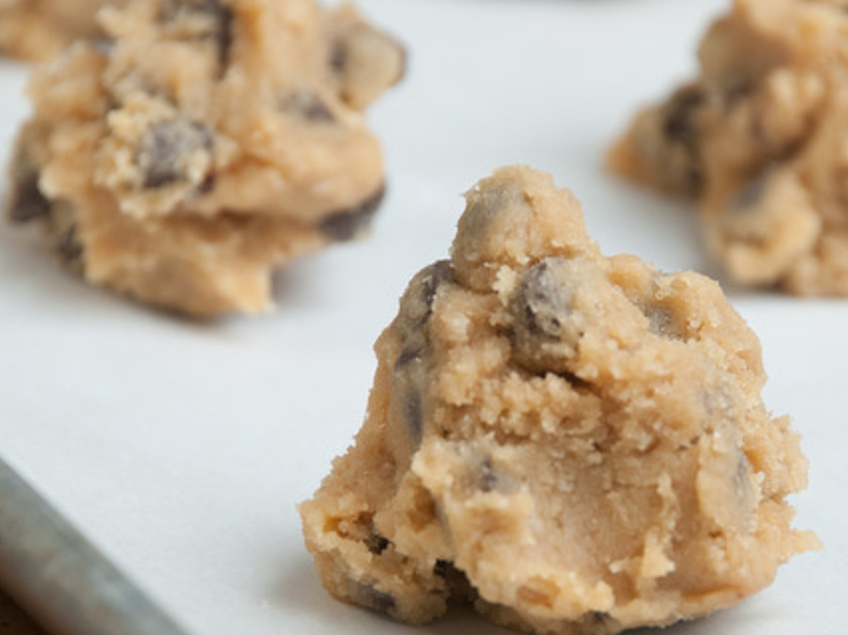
Operator: For my lab report, what is the width of the raw cookie dough seen at (x=560, y=438), in centimetres?
Robot: The raw cookie dough seen at (x=560, y=438): about 3.9 centimeters.
Operator: Need depth of the chocolate chip seen at (x=542, y=319) from the camera. Give it in centimetres.
Robot: Close to 26.1 centimeters.
